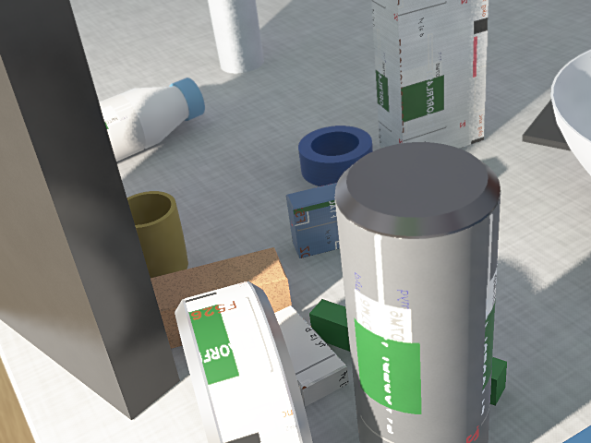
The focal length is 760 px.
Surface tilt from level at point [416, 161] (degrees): 0°
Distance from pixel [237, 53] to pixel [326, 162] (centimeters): 20.7 centimetres
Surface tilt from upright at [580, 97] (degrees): 29°
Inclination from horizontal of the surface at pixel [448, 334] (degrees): 90°
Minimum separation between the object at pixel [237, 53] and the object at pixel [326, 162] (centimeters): 16.2 centimetres
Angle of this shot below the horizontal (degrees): 35°
